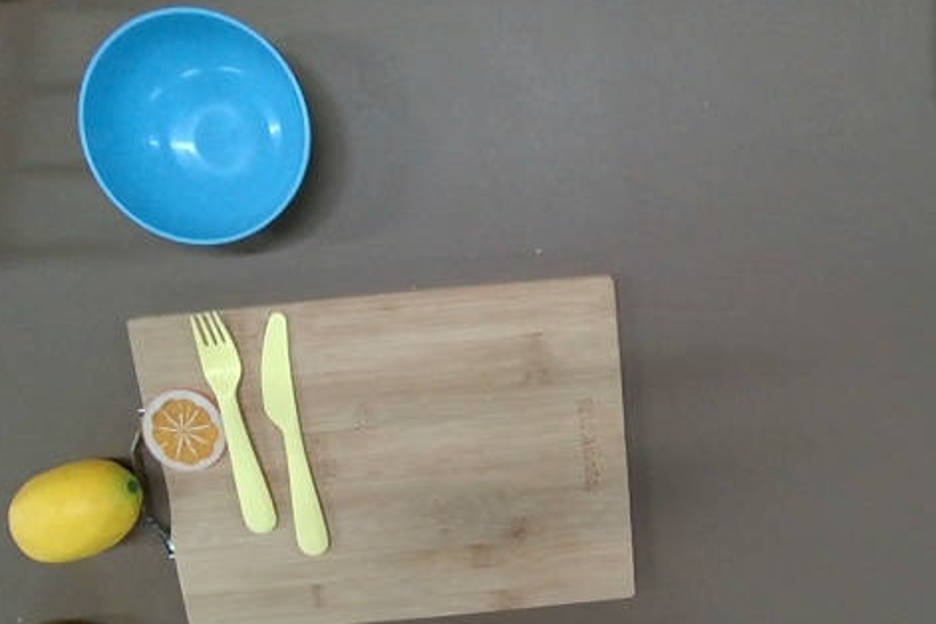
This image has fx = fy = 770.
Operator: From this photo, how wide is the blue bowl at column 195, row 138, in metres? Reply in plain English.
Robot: From the image, the width of the blue bowl at column 195, row 138 is estimated at 0.133 m.
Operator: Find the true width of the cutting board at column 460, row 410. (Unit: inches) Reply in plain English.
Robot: Width-wise, the cutting board at column 460, row 410 comes in at 12.7 in.
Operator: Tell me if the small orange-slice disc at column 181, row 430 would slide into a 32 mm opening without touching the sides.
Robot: no
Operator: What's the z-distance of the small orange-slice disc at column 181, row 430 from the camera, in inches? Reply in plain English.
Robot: The small orange-slice disc at column 181, row 430 sits 20.8 in from the camera.
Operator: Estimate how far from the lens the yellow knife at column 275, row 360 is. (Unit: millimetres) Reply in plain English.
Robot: Measured from the camera, the yellow knife at column 275, row 360 is 522 mm away.
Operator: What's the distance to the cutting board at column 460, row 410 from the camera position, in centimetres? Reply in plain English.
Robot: The cutting board at column 460, row 410 appears at a camera distance of 53.7 cm.
